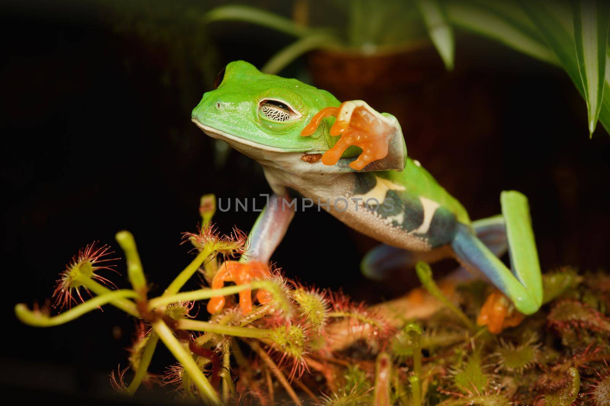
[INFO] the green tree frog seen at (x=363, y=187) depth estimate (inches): 4.3
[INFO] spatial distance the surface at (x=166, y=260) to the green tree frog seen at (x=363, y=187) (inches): 1.3
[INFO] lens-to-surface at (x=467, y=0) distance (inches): 5.5
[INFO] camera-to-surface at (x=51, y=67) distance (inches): 4.3
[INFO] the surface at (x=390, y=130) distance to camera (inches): 3.8
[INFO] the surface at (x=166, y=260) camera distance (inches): 4.3
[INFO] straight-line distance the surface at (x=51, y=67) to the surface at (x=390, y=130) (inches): 2.2
